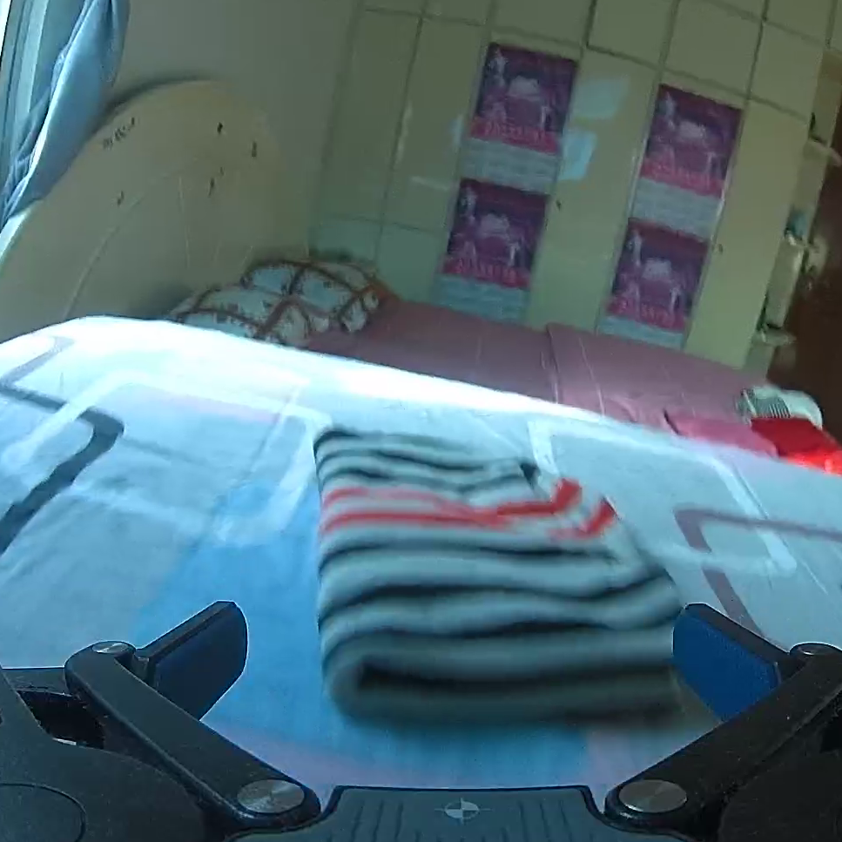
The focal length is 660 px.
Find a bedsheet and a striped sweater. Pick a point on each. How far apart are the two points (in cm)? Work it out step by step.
Bedsheet: at (102, 476), depth ≈ 46.7 cm
Striped sweater: at (479, 590), depth ≈ 37.5 cm
Offset across the image ≈ 30.3 cm
Depth offset = 46.7 - 37.5 = 9.2 cm
Distance = sqrt(offset across the image^2 + depth offset^2) = sqrt(30.3^2 + 9.2^2) = 31.7 cm
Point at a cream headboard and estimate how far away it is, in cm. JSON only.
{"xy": [165, 210], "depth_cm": 137.0}
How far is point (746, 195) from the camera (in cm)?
263.5
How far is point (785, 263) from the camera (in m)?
3.099
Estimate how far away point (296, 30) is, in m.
1.891
